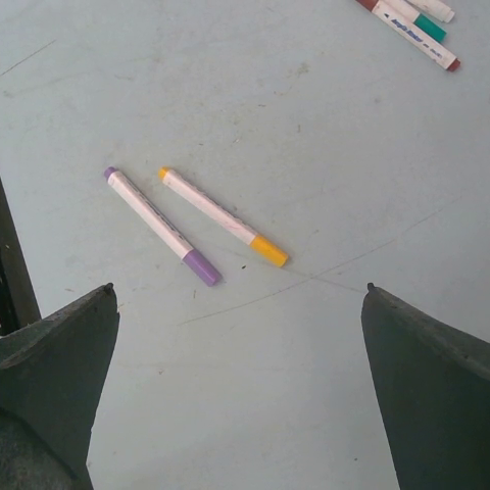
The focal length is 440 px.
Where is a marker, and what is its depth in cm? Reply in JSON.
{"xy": [193, 259], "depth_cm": 33.8}
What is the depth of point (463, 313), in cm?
36.3
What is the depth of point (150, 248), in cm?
34.7
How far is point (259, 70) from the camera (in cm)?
38.1
